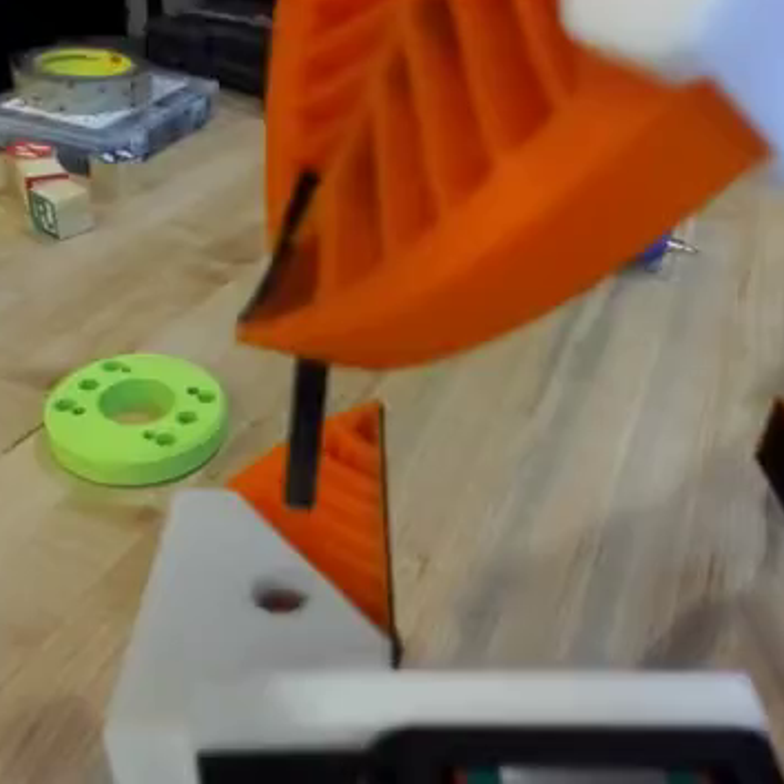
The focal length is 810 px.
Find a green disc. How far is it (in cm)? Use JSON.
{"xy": [138, 408], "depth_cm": 42.9}
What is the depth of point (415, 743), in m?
0.08
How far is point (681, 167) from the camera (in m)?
0.08
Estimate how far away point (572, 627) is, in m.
0.35
